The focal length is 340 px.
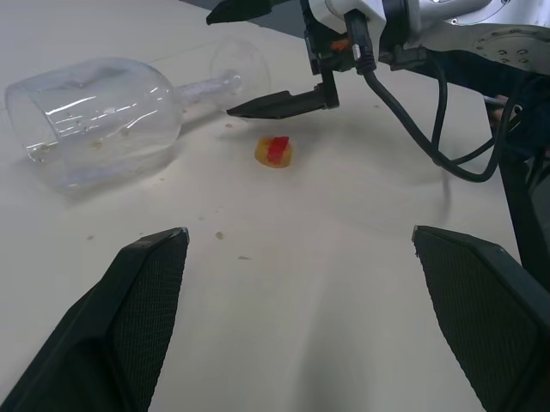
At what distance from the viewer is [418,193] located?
11.22 inches

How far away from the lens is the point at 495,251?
74 mm

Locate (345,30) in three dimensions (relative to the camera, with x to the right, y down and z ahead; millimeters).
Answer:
(44, -113, 219)

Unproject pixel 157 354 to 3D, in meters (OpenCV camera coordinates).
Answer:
(-0.026, 0.033, 0.075)

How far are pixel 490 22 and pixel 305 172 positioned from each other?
16.2cm

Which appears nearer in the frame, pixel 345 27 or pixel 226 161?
pixel 345 27

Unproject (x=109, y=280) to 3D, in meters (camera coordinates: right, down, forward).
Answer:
(-0.033, 0.015, 0.067)

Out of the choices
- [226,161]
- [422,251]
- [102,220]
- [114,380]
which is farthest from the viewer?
[226,161]

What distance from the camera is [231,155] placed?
10.89 inches

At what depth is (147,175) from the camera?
234 mm

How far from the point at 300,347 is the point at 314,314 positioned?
0.070 feet

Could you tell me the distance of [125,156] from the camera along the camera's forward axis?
23.6 centimetres

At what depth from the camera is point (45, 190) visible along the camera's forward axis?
0.676 ft

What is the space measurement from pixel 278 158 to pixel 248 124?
0.066 meters

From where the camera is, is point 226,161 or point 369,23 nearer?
point 369,23

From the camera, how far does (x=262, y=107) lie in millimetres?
271

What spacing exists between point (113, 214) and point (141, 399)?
0.522 ft

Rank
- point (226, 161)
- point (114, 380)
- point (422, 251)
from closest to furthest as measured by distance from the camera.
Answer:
point (114, 380)
point (422, 251)
point (226, 161)

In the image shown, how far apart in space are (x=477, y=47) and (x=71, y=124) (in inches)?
11.26

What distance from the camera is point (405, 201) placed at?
0.897 feet

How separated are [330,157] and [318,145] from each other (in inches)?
0.75

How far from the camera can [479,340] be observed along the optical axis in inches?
2.77

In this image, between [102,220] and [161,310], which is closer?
[161,310]
